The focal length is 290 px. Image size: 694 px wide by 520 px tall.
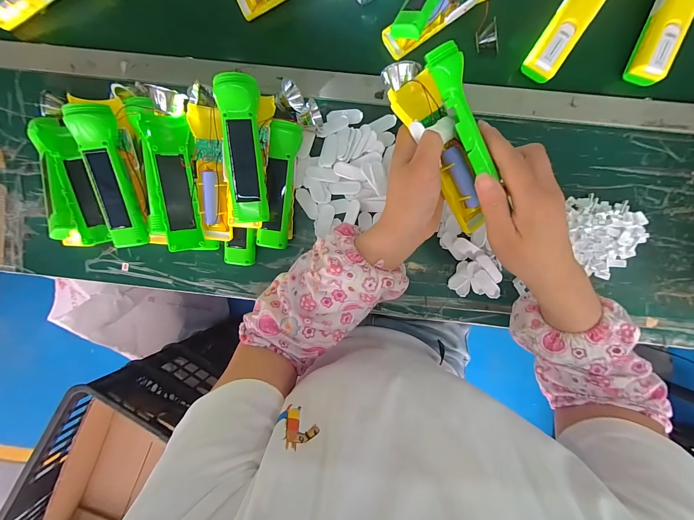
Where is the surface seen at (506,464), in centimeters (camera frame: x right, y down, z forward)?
(12.0, 15.5, 22.1)

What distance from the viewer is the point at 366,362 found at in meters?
0.33

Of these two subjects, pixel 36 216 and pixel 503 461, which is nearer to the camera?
pixel 503 461

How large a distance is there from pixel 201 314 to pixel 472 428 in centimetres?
100.8

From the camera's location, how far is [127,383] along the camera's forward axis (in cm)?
61.1

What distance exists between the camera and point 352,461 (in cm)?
21.5

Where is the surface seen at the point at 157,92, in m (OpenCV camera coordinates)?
(-0.211, -0.187, 0.328)

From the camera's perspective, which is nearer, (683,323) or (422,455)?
(422,455)

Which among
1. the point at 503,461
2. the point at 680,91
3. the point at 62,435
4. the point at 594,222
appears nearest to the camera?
the point at 503,461

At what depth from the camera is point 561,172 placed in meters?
0.42

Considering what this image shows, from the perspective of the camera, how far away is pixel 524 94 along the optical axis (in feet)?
1.32

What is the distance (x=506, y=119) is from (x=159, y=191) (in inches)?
18.39

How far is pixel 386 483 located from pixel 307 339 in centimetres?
15.9

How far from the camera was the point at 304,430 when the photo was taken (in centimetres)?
23.7

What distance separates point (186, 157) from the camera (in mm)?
360

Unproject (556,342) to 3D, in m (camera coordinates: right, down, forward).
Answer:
(0.215, 0.085, 0.301)

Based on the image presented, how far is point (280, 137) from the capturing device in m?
0.37

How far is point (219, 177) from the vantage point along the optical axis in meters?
0.36

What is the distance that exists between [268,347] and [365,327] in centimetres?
19.9

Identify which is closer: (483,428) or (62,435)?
(483,428)

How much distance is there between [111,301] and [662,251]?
1.01 meters

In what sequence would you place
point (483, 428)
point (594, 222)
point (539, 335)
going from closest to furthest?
1. point (483, 428)
2. point (539, 335)
3. point (594, 222)

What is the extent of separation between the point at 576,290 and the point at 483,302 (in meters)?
0.15
